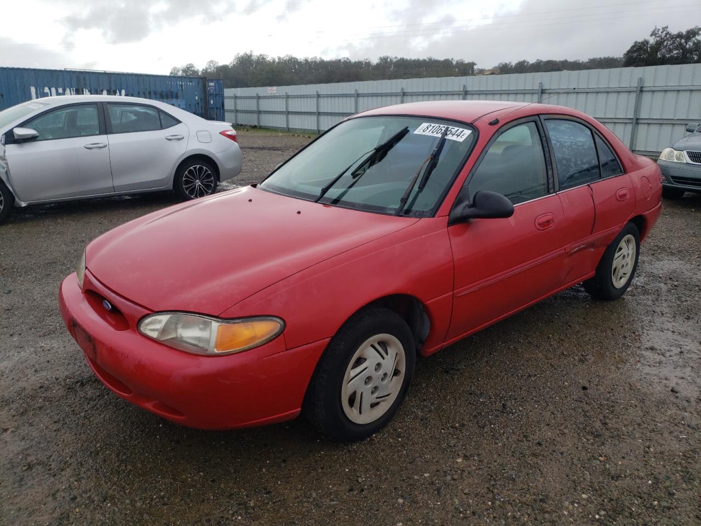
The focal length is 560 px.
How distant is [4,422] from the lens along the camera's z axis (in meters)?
2.88

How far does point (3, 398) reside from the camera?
310 cm

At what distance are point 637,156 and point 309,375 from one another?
3.60 m

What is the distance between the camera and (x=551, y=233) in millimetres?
3434

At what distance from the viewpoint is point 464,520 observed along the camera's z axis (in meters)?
2.25

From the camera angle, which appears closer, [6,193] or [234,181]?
[6,193]

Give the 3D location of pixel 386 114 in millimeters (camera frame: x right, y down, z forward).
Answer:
(241, -984, 3725)

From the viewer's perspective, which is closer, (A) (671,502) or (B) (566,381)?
(A) (671,502)

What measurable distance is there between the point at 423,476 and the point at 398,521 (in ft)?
0.99

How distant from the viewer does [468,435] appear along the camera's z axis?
9.20ft

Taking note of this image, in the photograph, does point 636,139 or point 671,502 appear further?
point 636,139

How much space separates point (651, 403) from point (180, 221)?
279cm

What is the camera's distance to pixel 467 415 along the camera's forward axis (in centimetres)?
298

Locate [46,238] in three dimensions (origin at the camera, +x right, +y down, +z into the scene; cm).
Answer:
(-350, -28, 647)

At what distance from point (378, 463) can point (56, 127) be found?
6451 mm

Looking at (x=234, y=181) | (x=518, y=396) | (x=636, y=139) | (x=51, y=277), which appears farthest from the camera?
(x=636, y=139)

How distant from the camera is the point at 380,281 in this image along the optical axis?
8.36 feet

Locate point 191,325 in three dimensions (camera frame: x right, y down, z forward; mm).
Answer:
(-629, 249, 2234)

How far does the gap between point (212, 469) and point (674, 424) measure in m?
2.33

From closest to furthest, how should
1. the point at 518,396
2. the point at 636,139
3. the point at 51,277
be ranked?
the point at 518,396
the point at 51,277
the point at 636,139

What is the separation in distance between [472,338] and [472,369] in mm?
481

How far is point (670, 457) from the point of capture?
264 cm

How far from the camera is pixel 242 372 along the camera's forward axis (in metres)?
2.20
